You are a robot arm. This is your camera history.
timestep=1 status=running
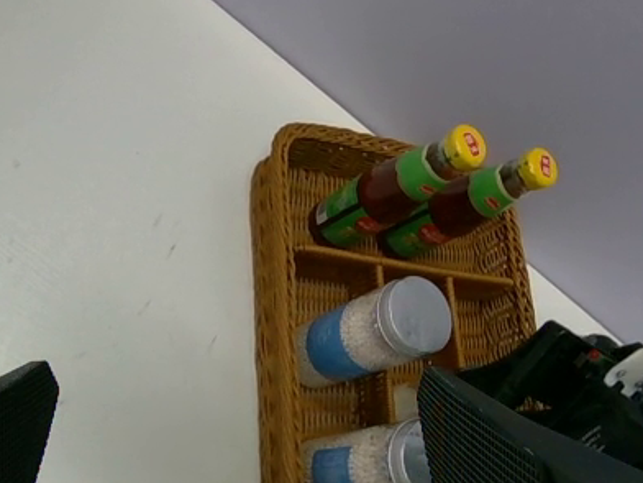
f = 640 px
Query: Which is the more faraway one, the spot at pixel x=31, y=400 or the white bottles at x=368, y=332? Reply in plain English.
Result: It's the white bottles at x=368, y=332.
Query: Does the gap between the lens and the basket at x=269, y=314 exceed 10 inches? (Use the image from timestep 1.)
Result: yes
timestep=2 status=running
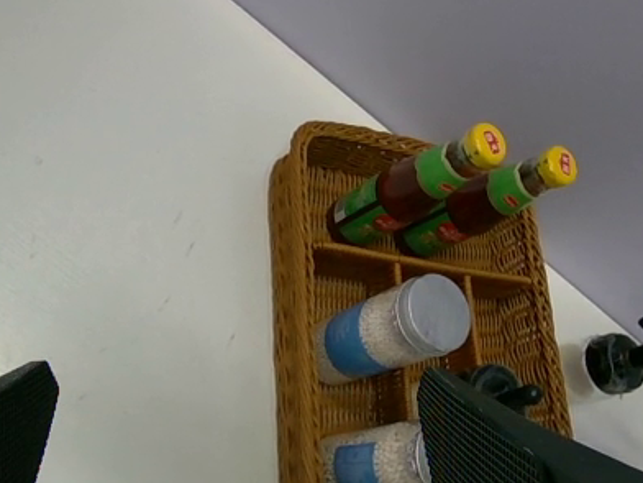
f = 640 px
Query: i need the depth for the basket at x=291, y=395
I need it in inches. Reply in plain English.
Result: It's about 20 inches away.
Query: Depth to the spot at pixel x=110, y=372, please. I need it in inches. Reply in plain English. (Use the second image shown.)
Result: It's about 19 inches away.
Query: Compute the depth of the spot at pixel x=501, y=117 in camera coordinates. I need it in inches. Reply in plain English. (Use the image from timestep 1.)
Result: The spot at pixel x=501, y=117 sits about 26 inches away.
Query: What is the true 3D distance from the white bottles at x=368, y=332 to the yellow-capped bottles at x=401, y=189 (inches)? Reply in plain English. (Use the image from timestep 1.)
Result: About 5 inches apart.
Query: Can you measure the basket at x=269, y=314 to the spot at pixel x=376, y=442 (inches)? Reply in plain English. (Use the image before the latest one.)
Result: Approximately 6 inches.
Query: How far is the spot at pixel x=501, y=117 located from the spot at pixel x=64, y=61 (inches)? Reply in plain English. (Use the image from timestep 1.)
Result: roughly 16 inches
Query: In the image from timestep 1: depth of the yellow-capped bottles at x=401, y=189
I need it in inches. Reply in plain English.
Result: 21 inches, roughly.
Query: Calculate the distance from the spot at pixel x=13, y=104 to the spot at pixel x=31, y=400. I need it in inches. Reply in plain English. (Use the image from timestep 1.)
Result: It's about 18 inches.
